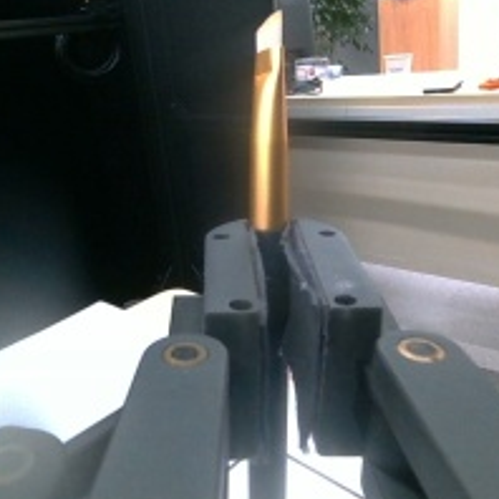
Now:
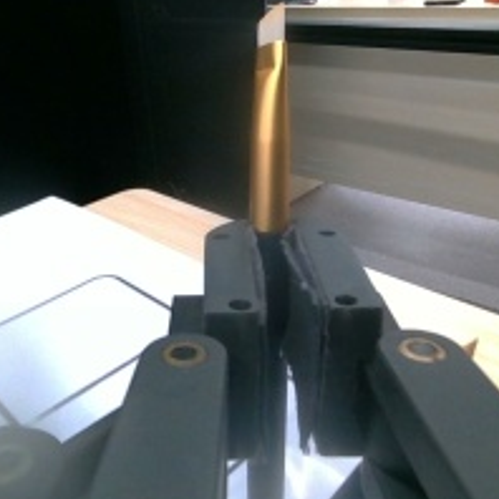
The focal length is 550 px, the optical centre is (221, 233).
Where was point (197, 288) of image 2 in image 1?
hidden
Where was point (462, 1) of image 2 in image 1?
[458, 88]
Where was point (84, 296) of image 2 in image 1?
hidden
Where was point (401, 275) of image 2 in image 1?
hidden
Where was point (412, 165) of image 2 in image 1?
[424, 239]
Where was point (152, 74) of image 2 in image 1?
[173, 164]
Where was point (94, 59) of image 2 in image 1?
[118, 152]
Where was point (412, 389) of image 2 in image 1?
on the gripper
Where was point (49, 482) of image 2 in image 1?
on the gripper
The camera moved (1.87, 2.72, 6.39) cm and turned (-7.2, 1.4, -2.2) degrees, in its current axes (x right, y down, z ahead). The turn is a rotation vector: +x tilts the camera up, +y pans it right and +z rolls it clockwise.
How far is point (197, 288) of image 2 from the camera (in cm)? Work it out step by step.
Same point in image 1: hidden, so can't triangulate
Depth ≈ 37.5 cm
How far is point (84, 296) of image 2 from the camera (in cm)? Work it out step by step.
Same point in image 1: hidden, so can't triangulate
Depth ≈ 19.5 cm
